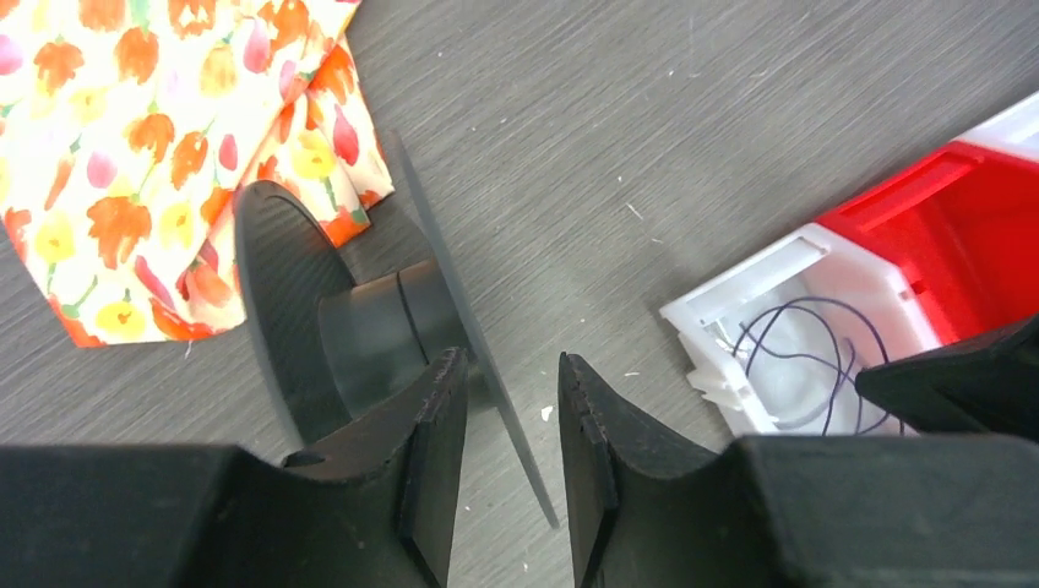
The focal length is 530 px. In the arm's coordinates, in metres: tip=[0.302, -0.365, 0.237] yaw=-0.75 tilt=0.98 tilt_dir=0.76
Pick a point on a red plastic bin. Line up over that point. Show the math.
Red plastic bin: pixel (946, 219)
Going straight down, the gripper lands at: (487, 356)
Error right in the picture: about 0.337 m
Error up in the picture: about 0.099 m
Picture right, in the arm's axes = (cos(yaw), sin(yaw)) = (cos(-0.75), sin(-0.75)) = (0.732, -0.682)
Picture up, in the arm's axes = (-sin(yaw), cos(yaw)) = (0.682, 0.732)
Move = error right * picture right + error up * picture up = 0.337 * (0.732, -0.682) + 0.099 * (0.682, 0.732) = (0.314, -0.157) m
New position = tip + move = (0.302, -0.365) + (0.314, -0.157) = (0.616, -0.522) m
Length of the move = sqrt(0.314^2 + (-0.157)^2) = 0.351 m
Lined up before moving (within 0.02 m)? 0.351 >= 0.02, so no
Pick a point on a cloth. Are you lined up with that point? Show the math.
Cloth: pixel (178, 98)
Going straight down, the gripper lands at: (487, 356)
Error right in the picture: about -0.192 m
Error up in the picture: about 0.158 m
Picture right, in the arm's axes = (cos(yaw), sin(yaw)) = (cos(-0.75), sin(-0.75)) = (0.732, -0.682)
Picture up, in the arm's axes = (-sin(yaw), cos(yaw)) = (0.682, 0.732)
Move = error right * picture right + error up * picture up = -0.192 * (0.732, -0.682) + 0.158 * (0.682, 0.732) = (-0.033, 0.247) m
New position = tip + move = (0.302, -0.365) + (-0.033, 0.247) = (0.269, -0.118) m
Length of the move = sqrt((-0.033)^2 + 0.247^2) = 0.249 m
Lined up (within 0.02 m)? 0.249 >= 0.02, so no
